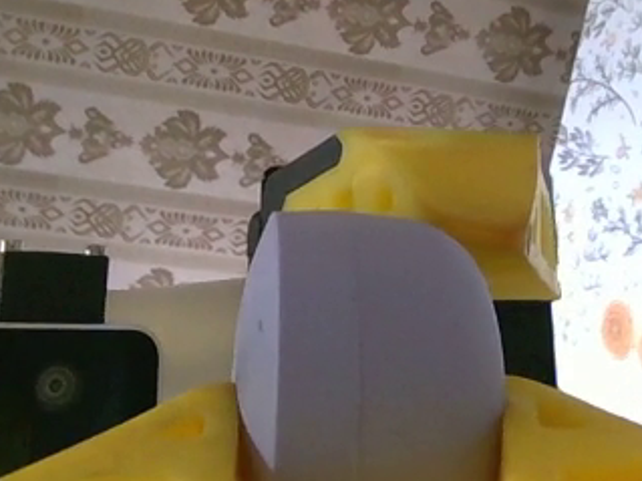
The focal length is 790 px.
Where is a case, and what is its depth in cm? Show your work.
Position in the image: (359, 379)
Endpoints: (236, 393), (504, 393)
Size in the image = 504 − 236 = 268 px
True size ≈ 2.8 cm
Depth = focal length × true size ÷ size in the image = 790 × 2.8 ÷ 268 = 8.3 cm
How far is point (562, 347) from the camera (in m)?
0.583
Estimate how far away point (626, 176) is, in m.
0.540
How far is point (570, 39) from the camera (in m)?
0.720
